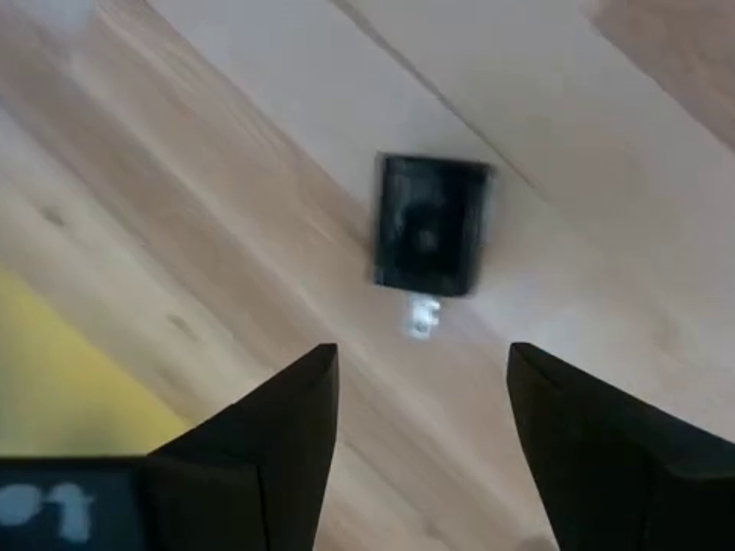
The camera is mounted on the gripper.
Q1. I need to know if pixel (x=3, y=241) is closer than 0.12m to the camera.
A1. No

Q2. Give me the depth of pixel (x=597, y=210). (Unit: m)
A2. Approximately 0.152m

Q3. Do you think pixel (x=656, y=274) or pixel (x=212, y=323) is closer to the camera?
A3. Pixel (x=656, y=274)

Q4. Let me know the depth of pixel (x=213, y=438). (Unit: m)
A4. Approximately 0.065m

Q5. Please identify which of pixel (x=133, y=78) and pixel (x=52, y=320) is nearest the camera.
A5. Pixel (x=133, y=78)

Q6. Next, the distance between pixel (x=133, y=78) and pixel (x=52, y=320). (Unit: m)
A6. Approximately 0.120m

